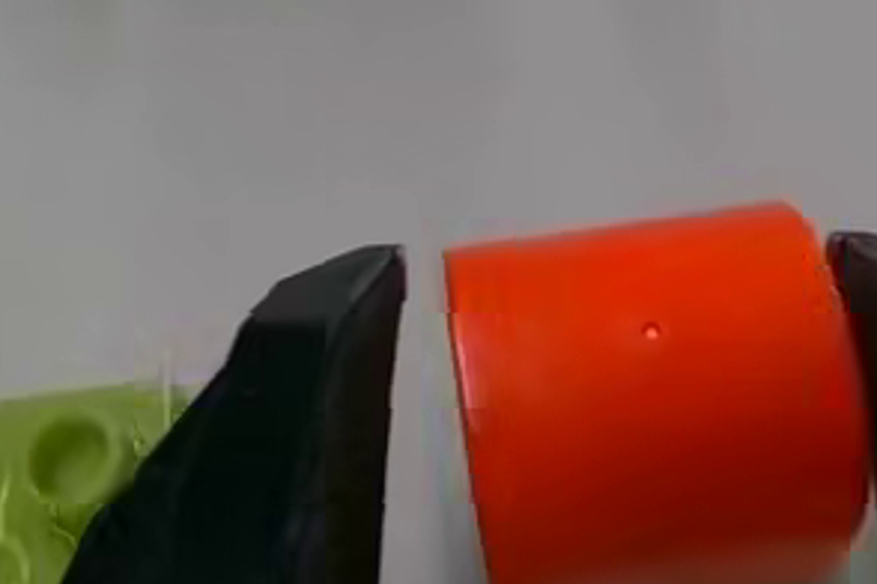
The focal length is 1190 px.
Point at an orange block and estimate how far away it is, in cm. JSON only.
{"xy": [657, 376], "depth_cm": 9.3}
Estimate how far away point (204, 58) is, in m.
0.170
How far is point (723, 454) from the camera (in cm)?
9.2
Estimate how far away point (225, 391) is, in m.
0.075
